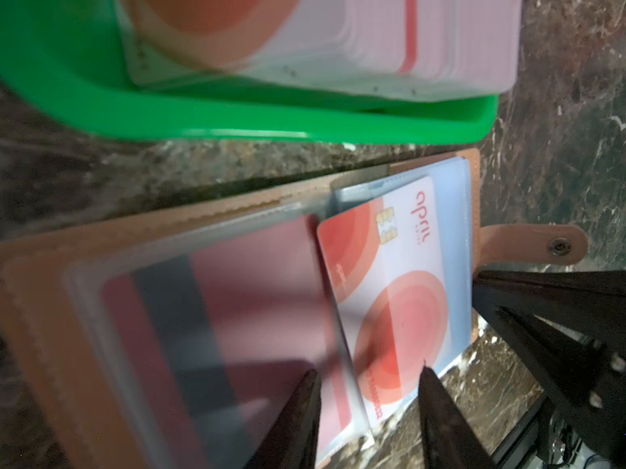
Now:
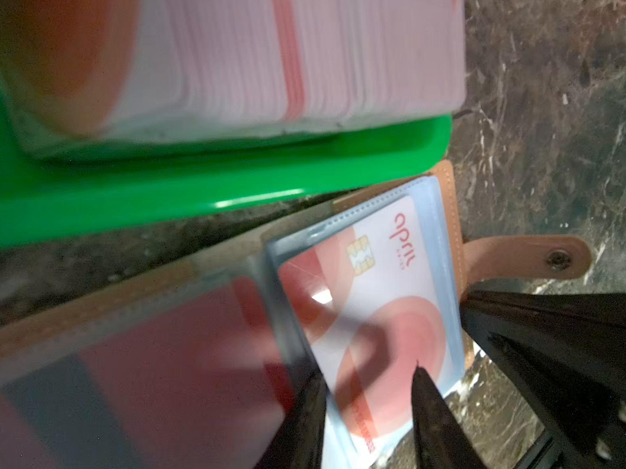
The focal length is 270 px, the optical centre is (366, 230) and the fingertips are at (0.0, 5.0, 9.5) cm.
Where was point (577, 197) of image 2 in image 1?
[564, 200]
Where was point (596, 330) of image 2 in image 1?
[594, 297]
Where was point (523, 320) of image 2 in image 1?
[530, 293]
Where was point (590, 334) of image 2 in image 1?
[590, 301]
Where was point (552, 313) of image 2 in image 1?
[556, 286]
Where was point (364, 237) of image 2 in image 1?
[390, 208]
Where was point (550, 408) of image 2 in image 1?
[548, 370]
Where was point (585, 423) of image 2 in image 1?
[578, 382]
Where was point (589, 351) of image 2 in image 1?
[591, 313]
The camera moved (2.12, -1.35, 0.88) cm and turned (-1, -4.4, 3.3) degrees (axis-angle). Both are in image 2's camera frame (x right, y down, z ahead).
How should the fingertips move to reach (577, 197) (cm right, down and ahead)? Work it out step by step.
In image 1: (564, 200)
Lens distortion: small
Without the rotation = (564, 200) rotated by (1, 4.4, -3.3) degrees = (596, 180)
Disparity in x = 596 - 577 = 19 px
Pixels from centre = 596 - 366 = 230 px
Depth = (focal length · move right - pixels from centre · move ahead) / disparity = (270 · 2.12 - 230 · 0.88) / 19 = (572.4 - 202.4) / 19 = 370 / 19 = 19.5 cm
Right of the camera ≈ 15.3 cm
Down from the camera ≈ -2.2 cm
From the fingertips = (right, down, depth) - fingertips = (15.3, -2.2, 19.5) - (0.0, 5.0, 9.5) = (15.3, -7.2, 10.0) cm
Is that point where the fingertips would close? no
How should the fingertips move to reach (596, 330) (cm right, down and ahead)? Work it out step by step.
In image 1: (594, 297)
Lens distortion: small
Without the rotation = (594, 297) rotated by (1, 4.4, -3.3) degrees = (635, 282)
Disparity in y = 282 - 330 = -48 px
Pixels from centre = 282 - 230 = 52 px
Depth = (focal length · move down - pixels from centre · move ahead) / disparity = (270 · (-1.35) - 52 · 0.88) / (-48) = (-364.5 - 45.76) / (-48) = -410.26 / (-48) = 8.5 cm
Right of the camera ≈ 7.3 cm
Down from the camera ≈ 3.0 cm
From the fingertips = (right, down, depth) - fingertips = (7.3, 3.0, 8.5) - (0.0, 5.0, 9.5) = (7.3, -2.0, -1.0) cm
Is that point where the fingertips would close? no
